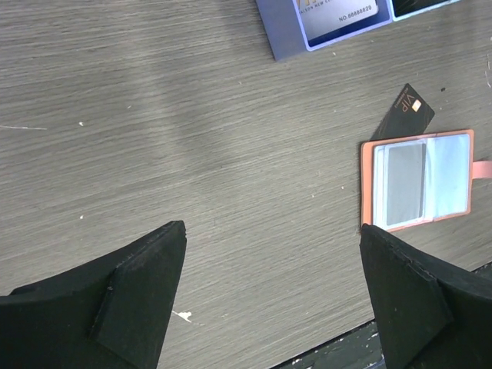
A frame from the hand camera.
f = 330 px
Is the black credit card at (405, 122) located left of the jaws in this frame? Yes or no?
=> No.
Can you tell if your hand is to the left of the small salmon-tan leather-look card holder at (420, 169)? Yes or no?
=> Yes.
